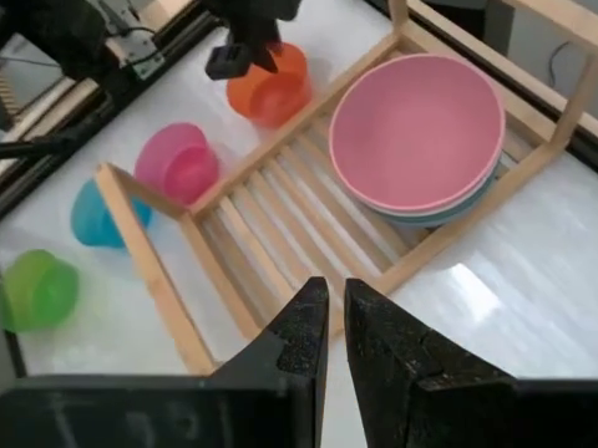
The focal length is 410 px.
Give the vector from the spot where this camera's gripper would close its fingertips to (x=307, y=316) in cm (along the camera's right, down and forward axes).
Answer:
(-0.9, -0.1, -2.9)

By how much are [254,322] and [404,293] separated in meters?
0.170

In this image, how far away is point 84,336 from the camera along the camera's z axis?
22.58 inches

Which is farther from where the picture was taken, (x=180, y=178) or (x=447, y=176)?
(x=180, y=178)

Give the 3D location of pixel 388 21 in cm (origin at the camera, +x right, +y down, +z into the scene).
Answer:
(12.4, -28.2, 56.1)

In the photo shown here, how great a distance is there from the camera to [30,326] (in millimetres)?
604

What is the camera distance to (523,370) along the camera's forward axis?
374 millimetres

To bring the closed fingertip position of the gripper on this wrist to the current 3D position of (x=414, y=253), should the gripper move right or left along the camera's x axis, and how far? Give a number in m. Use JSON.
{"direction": "right", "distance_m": 0.114}

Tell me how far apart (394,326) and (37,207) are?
0.796 metres

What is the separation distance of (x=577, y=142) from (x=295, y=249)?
324 millimetres

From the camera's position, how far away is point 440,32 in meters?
0.504

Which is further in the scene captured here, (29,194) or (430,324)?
(29,194)

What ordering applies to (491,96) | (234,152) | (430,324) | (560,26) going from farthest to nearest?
(234,152) → (430,324) → (491,96) → (560,26)

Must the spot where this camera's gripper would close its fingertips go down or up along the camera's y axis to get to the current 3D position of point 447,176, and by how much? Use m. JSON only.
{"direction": "up", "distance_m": 0.063}

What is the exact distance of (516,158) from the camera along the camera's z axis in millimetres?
435

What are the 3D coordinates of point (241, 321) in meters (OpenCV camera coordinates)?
(-0.067, 0.113, 0.465)

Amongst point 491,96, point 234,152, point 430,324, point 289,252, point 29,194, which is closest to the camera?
point 491,96

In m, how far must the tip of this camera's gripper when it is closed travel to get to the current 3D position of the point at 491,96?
0.300

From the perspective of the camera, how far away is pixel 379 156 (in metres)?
0.395

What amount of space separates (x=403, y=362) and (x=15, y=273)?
2.415 ft

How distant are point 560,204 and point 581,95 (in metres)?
0.120

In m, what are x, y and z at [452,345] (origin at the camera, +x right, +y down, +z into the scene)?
(0.026, 0.021, 0.068)

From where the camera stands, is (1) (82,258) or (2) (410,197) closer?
(2) (410,197)

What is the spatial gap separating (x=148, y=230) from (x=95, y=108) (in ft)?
0.986

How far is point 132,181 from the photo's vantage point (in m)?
0.454

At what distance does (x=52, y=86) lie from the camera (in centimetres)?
79.4

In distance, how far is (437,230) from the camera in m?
0.434
